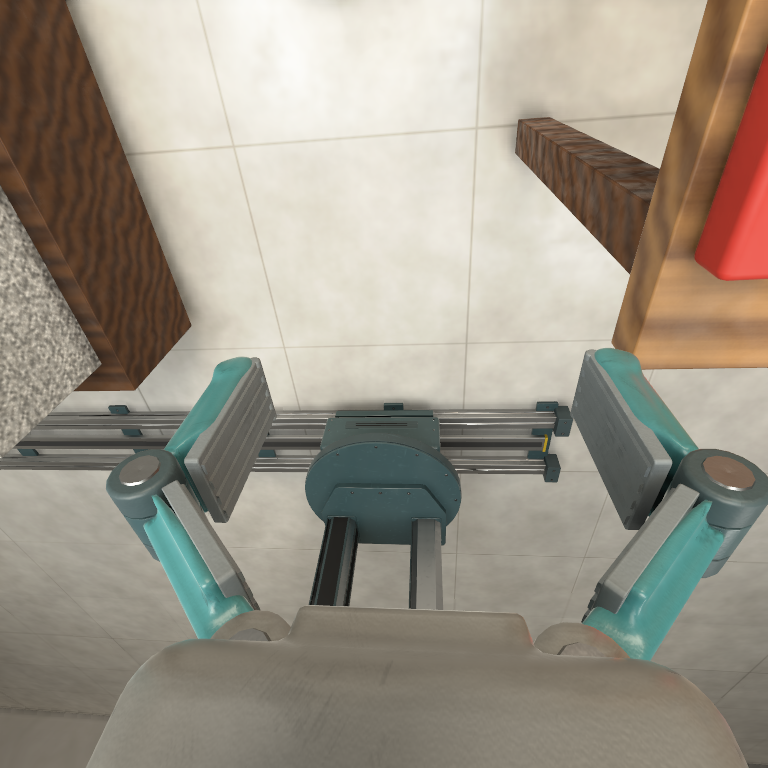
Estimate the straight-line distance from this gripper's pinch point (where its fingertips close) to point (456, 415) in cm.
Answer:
115.0

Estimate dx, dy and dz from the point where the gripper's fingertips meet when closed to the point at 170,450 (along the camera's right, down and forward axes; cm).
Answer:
(-6.2, 1.6, -3.4)

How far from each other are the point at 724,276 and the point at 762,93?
8.7cm

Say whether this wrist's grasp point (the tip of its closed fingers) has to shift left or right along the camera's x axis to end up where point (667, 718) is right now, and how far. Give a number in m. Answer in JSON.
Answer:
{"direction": "right", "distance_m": 0.018}

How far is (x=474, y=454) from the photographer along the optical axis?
139.7 cm

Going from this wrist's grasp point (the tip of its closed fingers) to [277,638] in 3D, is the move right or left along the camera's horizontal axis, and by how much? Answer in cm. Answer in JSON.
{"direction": "left", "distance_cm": 2.7}

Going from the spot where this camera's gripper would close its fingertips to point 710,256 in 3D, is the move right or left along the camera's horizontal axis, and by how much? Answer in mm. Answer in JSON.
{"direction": "right", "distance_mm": 177}

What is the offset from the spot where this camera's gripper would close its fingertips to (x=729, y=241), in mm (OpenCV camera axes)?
(175, -77, 95)

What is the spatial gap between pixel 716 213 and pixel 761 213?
2.5 centimetres

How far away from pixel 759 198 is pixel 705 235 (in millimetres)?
37

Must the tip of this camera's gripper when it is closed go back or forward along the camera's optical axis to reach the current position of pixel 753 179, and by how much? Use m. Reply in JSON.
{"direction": "forward", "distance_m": 0.077}

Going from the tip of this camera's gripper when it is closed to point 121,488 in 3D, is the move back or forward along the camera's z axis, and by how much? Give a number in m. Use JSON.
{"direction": "back", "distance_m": 0.044}

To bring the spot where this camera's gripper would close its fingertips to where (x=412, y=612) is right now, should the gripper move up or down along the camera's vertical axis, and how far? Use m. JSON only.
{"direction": "down", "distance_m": 0.032}

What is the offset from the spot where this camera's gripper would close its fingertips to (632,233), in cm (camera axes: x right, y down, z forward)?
(20.6, -13.1, 23.8)

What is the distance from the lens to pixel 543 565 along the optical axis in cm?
174.9

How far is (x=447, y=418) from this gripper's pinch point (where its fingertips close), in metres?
1.142

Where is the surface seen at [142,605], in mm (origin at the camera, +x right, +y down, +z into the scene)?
(-1270, 1165, 2258)

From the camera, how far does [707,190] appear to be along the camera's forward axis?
24.4 centimetres

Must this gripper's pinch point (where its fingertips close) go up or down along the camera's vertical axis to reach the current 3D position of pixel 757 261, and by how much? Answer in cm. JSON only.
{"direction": "up", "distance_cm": 6.6}

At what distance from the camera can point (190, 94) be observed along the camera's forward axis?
853 mm
